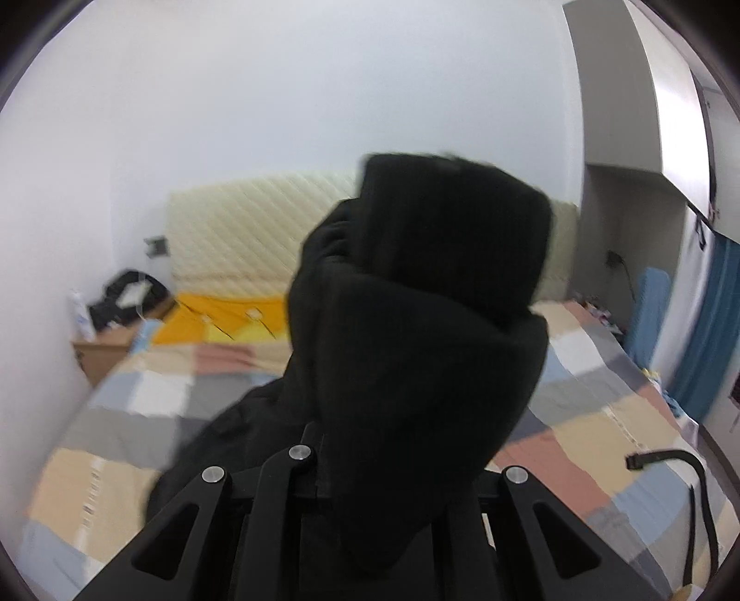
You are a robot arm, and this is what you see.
Range to the spot at pixel [489, 294]? No need to be exact.
6 centimeters
Camera-to-spot at pixel [466, 477] range? No need to be exact.
6 centimeters
What is the direct line distance between the spot at pixel [466, 477] and the spot at pixel [579, 361]? No need to be exact.
96 centimeters
Looking at this photo, is the spot at pixel [579, 361] or the spot at pixel [270, 268] farther from where the picture was taken?
The spot at pixel [270, 268]
camera distance: the spot at pixel [389, 467] less than the spot at pixel [206, 236]? Yes or no?
Yes
What's the as-the-crow-flies distance from the spot at pixel [389, 467] to the spot at pixel [206, 236]? No need to be exact.
112 centimeters
Work out how far the spot at pixel [270, 268] is from the spot at pixel [248, 325]. No need to be exact.
27 centimeters
